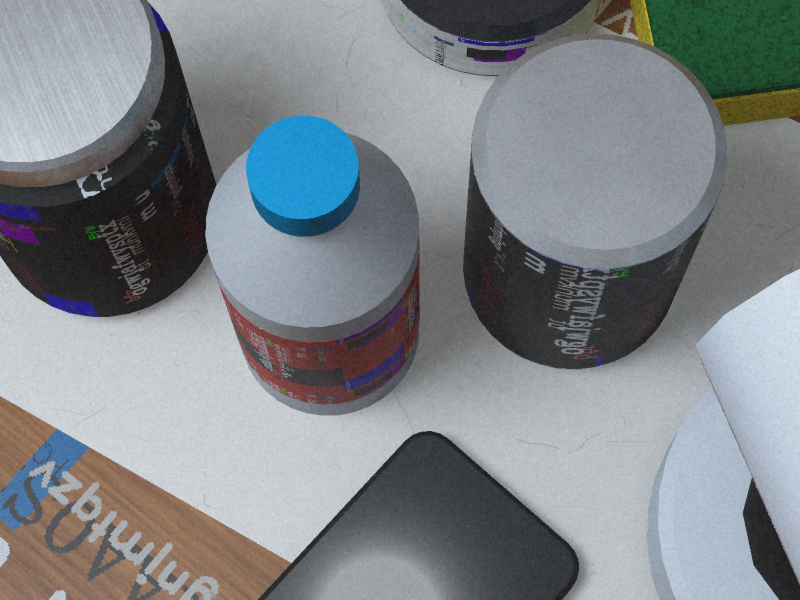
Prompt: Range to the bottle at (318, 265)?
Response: About 46.0 centimeters.

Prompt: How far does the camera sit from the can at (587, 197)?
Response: Roughly 47.3 centimeters from the viewpoint.

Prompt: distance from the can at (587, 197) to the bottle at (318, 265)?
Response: They're about 7.9 centimeters apart.

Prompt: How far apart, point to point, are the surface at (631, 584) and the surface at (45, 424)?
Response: About 20.4 centimeters.

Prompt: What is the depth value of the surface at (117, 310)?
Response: I'd estimate 56.8 centimeters.

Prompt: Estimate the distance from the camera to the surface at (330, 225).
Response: The surface at (330, 225) sits about 44.8 centimeters away.

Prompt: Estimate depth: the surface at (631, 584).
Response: It's 54.7 centimeters away.

